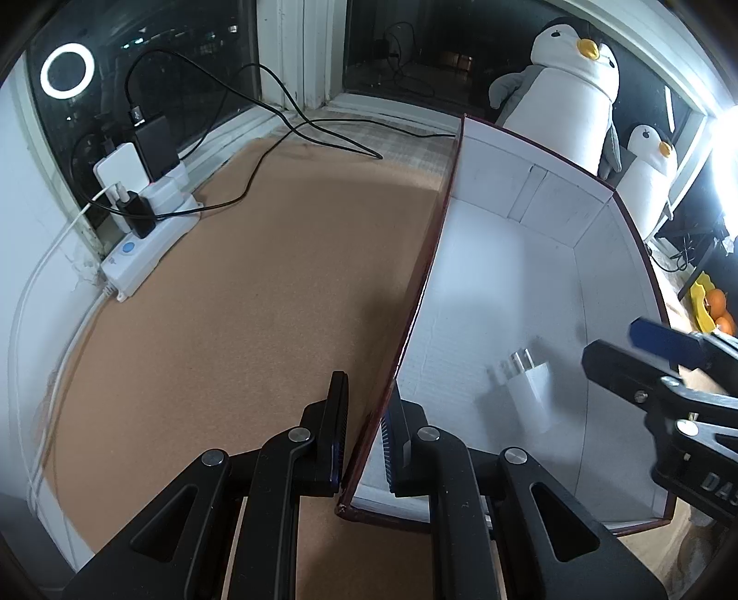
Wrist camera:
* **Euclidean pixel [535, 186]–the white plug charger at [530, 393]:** 21.3 centimeters
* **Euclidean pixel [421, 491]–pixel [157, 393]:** 19.8 centimeters
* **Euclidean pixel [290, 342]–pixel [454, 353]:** 11.9 centimeters
